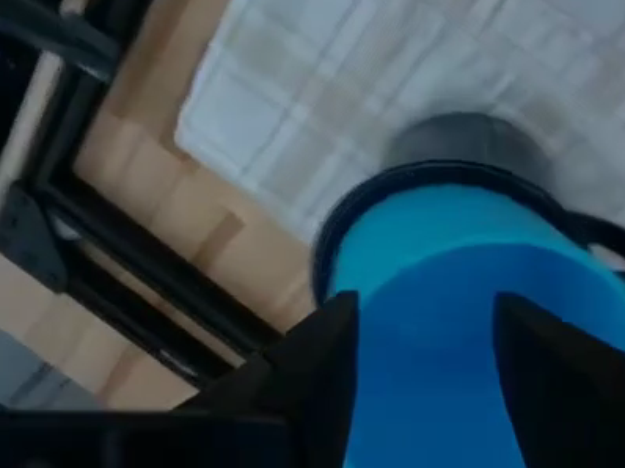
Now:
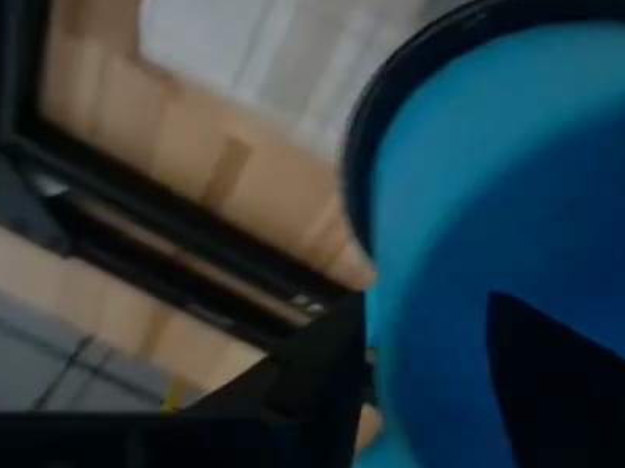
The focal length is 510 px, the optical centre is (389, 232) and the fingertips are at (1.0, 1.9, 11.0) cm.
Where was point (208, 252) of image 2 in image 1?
[187, 305]
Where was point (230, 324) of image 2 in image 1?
[191, 373]
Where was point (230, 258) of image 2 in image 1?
[206, 312]
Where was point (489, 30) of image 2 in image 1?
[435, 178]
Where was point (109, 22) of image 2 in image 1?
[149, 112]
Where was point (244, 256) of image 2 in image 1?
[218, 312]
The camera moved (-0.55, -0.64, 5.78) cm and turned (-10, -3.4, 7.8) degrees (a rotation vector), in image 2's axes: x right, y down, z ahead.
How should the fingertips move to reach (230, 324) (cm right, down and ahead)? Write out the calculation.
In image 1: (191, 373)
Lens distortion: small
Corrected for the turn = (191, 373) rotated by (10, 3.4, -7.8) degrees = (245, 301)
Shift in y = 301 - 324 = -23 px
Pixels from centre = 301 - 232 = 69 px
Depth = (focal length × move down - pixels from centre × move ahead) / shift = (510 × (-0.64) - 69 × 5.78) / (-23) = (-326.4 - 398.82) / (-23) = -725.22 / (-23) = 31.5 cm
Right of the camera = (x - centre x) × depth / focal length = (230 - 389) × 31.5 / 510 = -9.8 cm
Down from the camera = (y - centre y) × depth / focal length = (324 - 232) × 31.5 / 510 = 5.7 cm
From the fingertips = (right, down, depth) - fingertips = (-9.8, 5.7, 31.5) - (1.0, 1.9, 11.0) = (-10.8, 3.8, 20.5) cm
Between the fingers? no
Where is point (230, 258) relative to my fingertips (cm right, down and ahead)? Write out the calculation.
In image 1: (206, 312)
Lens distortion: small
Corrected for the turn = (206, 312) rotated by (10, 3.4, -7.8) degrees = (248, 243)
Shift in x = 248 - 230 = 18 px
Pixels from centre = 248 - 389 = -141 px
Depth = (focal length × move right - pixels from centre × move ahead) / shift = (510 × (-0.55) - (-141) × 5.78) / 18 = (-280.5 - (-814.98)) / 18 = 534.48 / 18 = 29.7 cm
Right of the camera = (x - centre x) × depth / focal length = (230 - 389) × 29.7 / 510 = -9.3 cm
Down from the camera = (y - centre y) × depth / focal length = (258 - 232) × 29.7 / 510 = 1.5 cm
From the fingertips = (right, down, depth) - fingertips = (-9.3, 1.5, 29.7) - (1.0, 1.9, 11.0) = (-10.3, -0.4, 18.7) cm
Between the fingers? no
